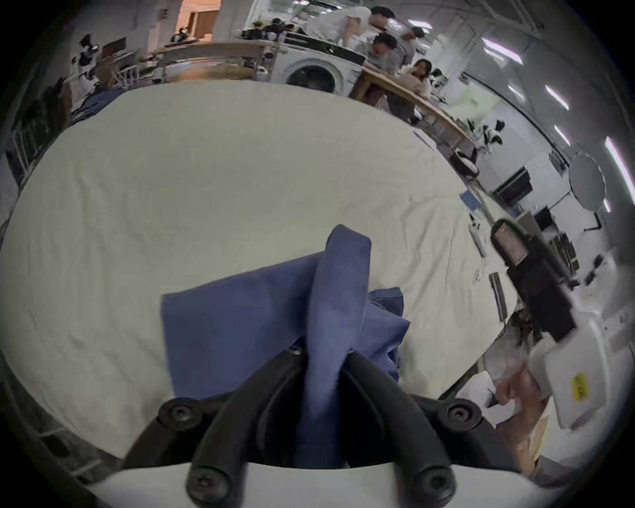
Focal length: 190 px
Judging by eye, the point at x=288, y=193 is 28.2 centimeters from the camera.
The point at x=276, y=276 sits 21.2 centimeters from the camera.
Judging by eye, the point at x=250, y=332 is 15.9 centimeters from the camera.
